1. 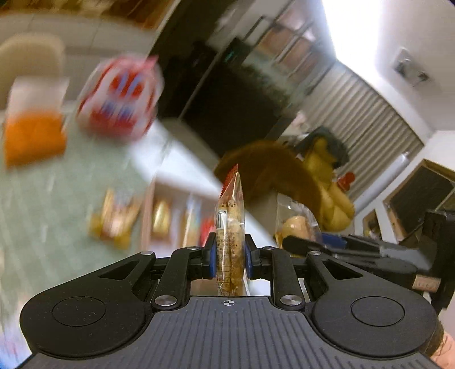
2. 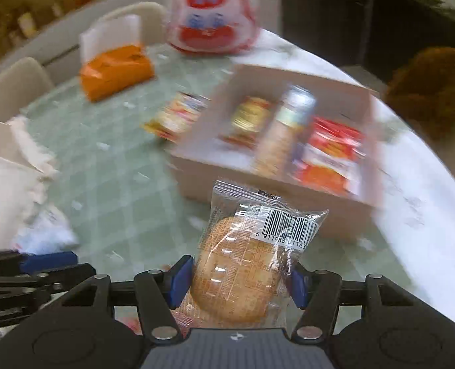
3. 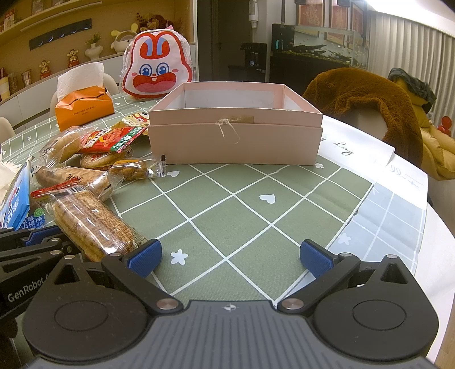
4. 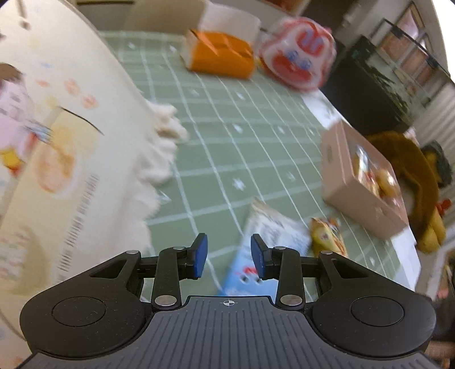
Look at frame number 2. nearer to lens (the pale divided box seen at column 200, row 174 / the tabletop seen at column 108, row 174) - the pale divided box
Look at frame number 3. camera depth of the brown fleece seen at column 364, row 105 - 53.9 cm
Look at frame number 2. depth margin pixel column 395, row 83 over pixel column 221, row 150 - 23.6 cm
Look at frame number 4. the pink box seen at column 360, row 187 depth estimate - 28.2 cm
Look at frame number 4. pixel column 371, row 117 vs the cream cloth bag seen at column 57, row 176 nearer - the cream cloth bag seen at column 57, row 176
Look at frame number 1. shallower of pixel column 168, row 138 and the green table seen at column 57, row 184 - the green table seen at column 57, row 184
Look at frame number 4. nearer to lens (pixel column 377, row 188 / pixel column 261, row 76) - pixel column 377, row 188
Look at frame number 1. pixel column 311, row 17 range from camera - 235.7 cm
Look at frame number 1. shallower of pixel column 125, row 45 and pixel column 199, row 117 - pixel column 125, row 45
